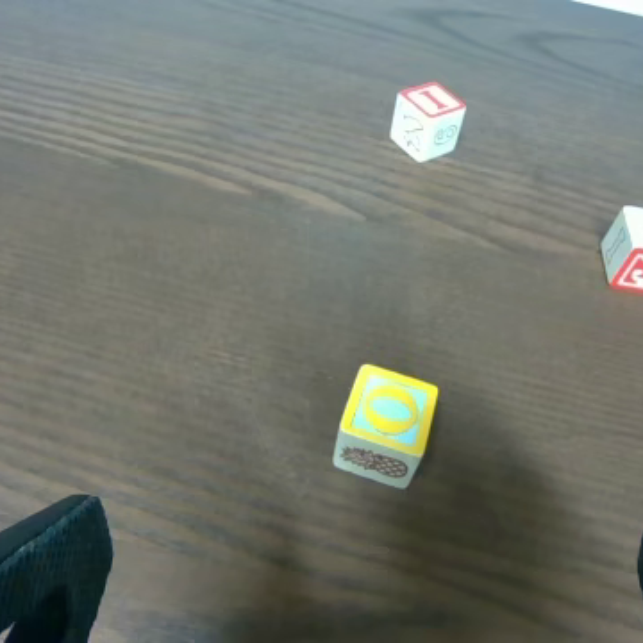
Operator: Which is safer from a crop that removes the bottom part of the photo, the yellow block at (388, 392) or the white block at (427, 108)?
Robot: the white block
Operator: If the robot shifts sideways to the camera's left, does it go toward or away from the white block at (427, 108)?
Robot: away from
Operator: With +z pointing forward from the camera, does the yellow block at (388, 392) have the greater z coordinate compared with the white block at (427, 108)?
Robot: no
